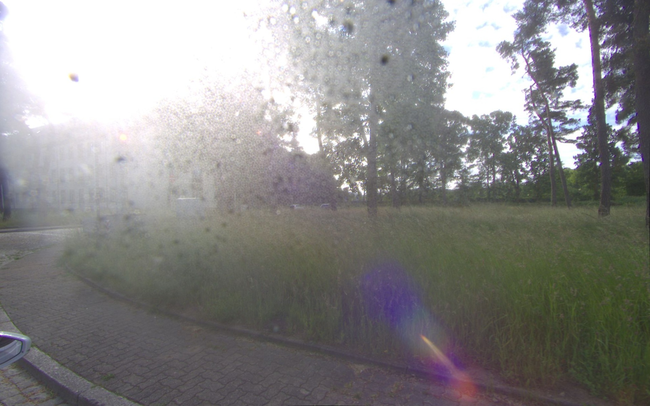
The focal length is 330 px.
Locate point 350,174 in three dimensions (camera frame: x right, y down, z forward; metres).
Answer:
(1.60, -2.15, 21.55)

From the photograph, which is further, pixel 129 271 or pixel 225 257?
pixel 129 271

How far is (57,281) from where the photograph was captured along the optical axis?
21.0 feet

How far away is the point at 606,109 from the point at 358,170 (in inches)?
611

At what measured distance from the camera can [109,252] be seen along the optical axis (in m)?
7.27

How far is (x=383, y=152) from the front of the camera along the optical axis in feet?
68.8

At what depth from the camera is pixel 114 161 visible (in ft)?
162

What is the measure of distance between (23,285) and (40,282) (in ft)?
0.82

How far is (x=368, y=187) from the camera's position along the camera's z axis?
62.2 ft

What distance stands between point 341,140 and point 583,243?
17.2 meters

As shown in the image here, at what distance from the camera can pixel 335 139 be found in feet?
69.6

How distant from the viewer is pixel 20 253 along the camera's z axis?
36.9 feet

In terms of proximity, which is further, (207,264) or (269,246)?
(207,264)

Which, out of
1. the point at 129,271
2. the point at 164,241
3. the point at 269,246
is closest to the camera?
the point at 269,246

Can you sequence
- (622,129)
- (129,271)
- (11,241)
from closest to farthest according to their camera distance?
(129,271)
(11,241)
(622,129)

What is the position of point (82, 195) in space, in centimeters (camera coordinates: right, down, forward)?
(-3970, -210, 5419)

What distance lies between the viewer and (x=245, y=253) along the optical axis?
489cm

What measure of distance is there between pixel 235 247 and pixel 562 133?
53.5 m

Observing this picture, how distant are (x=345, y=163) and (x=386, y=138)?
2.71 meters

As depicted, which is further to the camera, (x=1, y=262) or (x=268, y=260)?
(x=1, y=262)

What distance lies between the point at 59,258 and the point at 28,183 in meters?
73.5

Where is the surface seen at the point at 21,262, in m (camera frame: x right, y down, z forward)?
(-7.98, 1.35, 8.71)

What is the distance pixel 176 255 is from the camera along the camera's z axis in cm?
513
